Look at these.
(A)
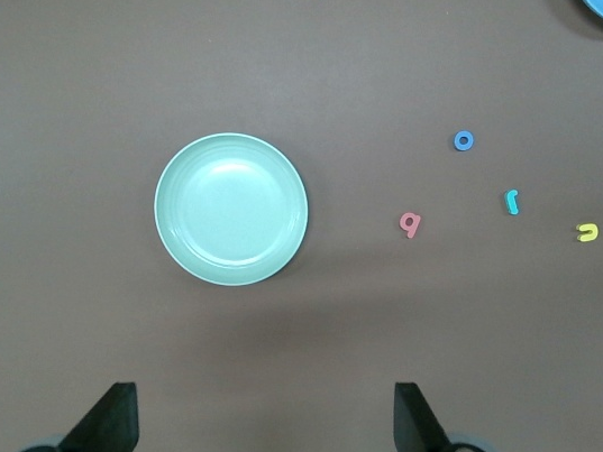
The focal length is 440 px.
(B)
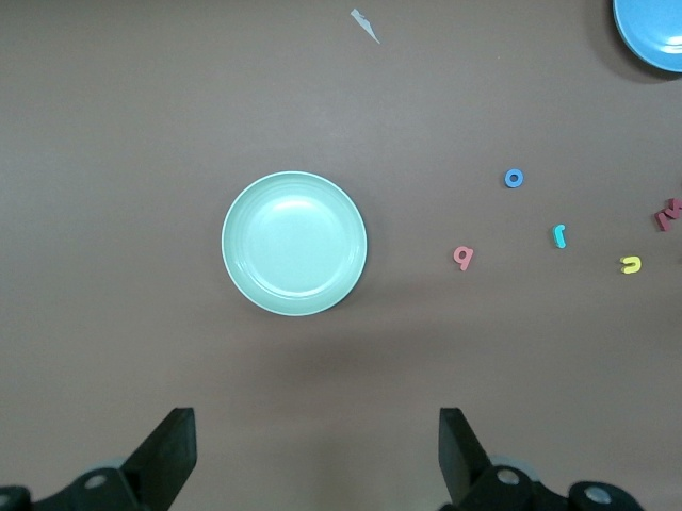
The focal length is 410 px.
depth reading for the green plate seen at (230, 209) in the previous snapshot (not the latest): 57.8 cm
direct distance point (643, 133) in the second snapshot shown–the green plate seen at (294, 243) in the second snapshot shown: 50.0 cm
